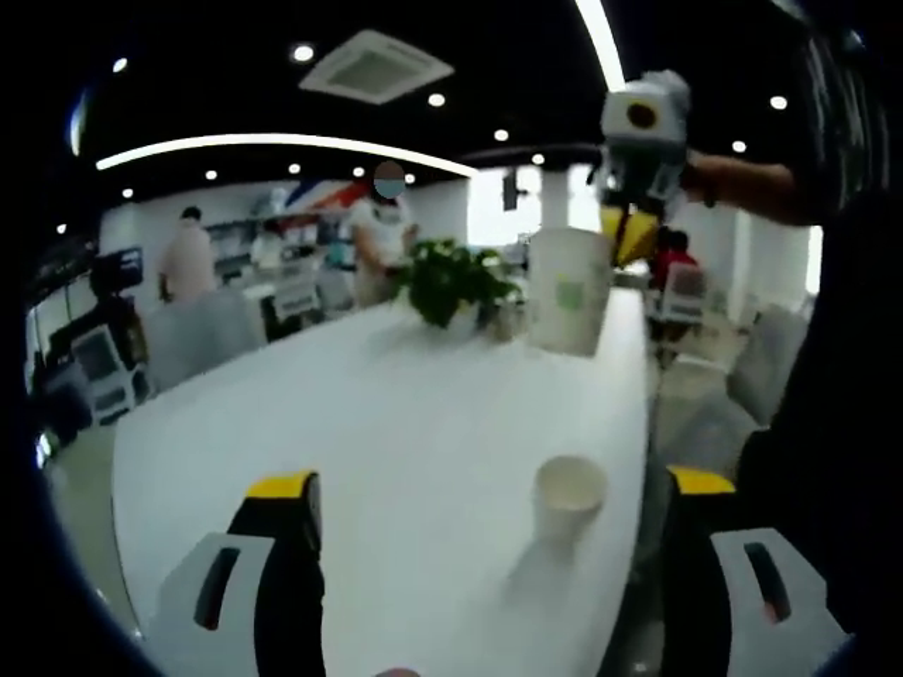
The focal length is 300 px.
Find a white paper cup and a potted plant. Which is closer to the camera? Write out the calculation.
White paper cup: at (572, 274), depth: about 18.3 cm
Potted plant: at (449, 281), depth: about 78.4 cm
Comparison: 18.3 < 78.4
Answer: white paper cup
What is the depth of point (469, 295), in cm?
86.3
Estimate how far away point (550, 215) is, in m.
5.13
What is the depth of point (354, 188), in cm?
504.6
